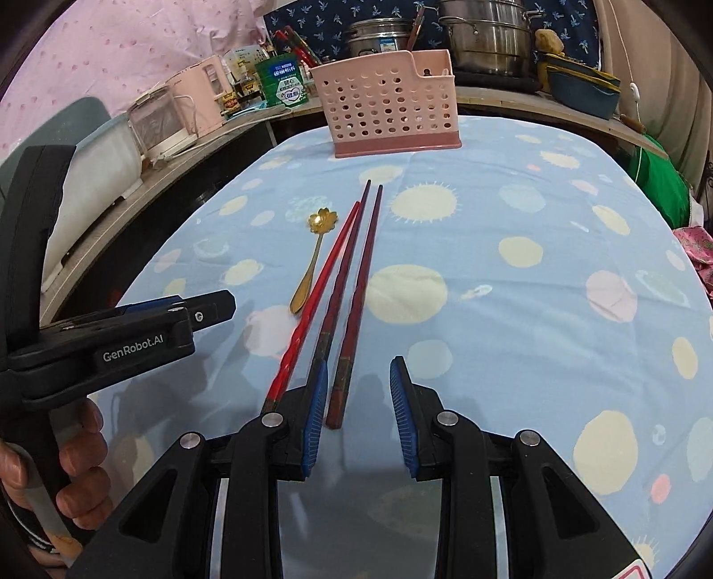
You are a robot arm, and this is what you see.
Of point (343, 520) and point (377, 114), the one with the larger depth is point (377, 114).
Of the gold flower-bowl spoon at (311, 258) and point (197, 382), the camera is closer to point (197, 382).
The pink kettle at (200, 103) lies at a distance from the blue dotted tablecloth at (512, 311) of about 35.3 inches.
In this image, the depth of the pink kettle at (200, 103) is roughly 21.7 inches.
Point (197, 382) and the gold flower-bowl spoon at (311, 258) sit about 5.2 inches from each other.
The depth offset of the red chopstick at (306, 318) relative to the blue dotted tablecloth at (512, 311) is 1.2 inches.
From point (226, 465) to the pink perforated utensil holder at (387, 111) it is 15.5 inches.
